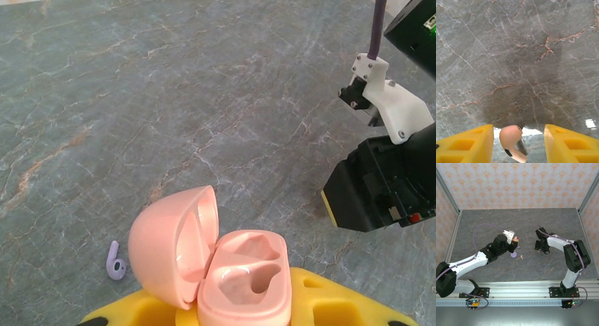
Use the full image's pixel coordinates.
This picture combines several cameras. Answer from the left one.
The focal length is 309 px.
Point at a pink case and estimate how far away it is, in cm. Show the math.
Location: (244, 288)
Edges: (133, 272), (289, 272)
Size in the image = 289 − 133 = 156 px
True size ≈ 3.5 cm
Distance = focal length × true size / size in the image = 309 × 3.5 / 156 = 6.9 cm
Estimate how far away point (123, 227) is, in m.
0.265
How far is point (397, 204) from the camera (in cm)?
20.9
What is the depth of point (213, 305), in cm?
6.1
